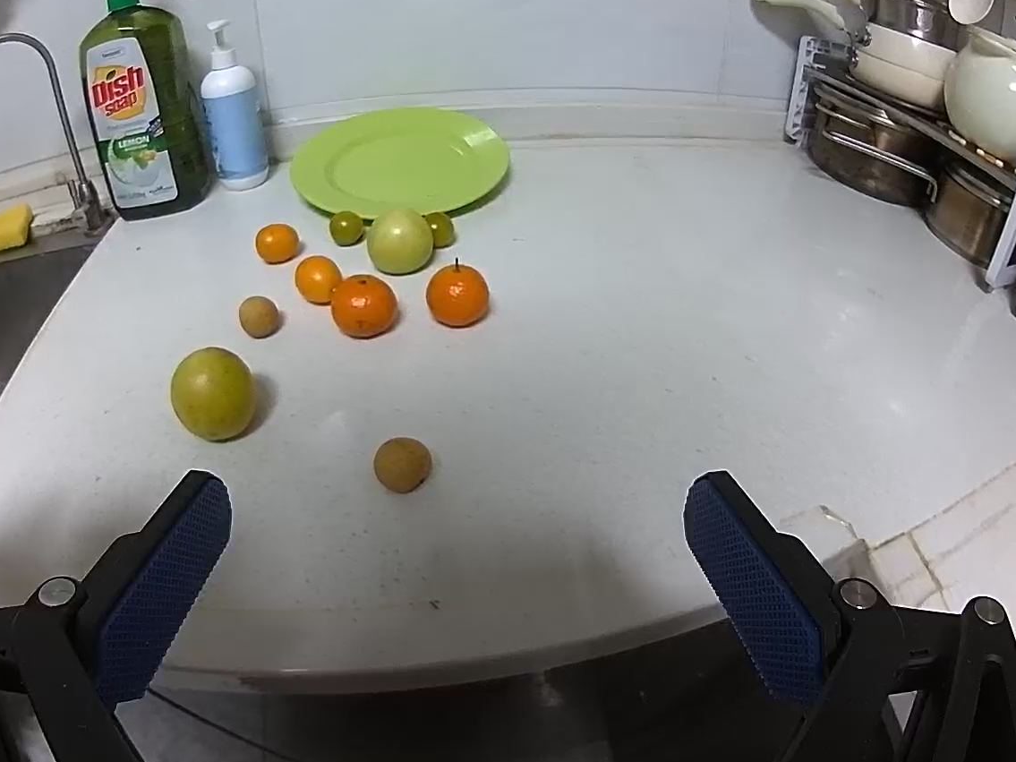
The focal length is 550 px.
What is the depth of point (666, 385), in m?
0.314
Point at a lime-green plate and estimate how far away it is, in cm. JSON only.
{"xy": [478, 142], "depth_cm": 56.9}
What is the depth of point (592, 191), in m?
0.536
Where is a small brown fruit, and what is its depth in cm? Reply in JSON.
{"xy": [402, 465], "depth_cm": 25.1}
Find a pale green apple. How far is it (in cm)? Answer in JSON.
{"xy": [399, 241], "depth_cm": 39.7}
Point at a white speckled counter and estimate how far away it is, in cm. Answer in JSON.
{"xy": [630, 366], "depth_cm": 32.9}
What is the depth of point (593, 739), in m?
0.613
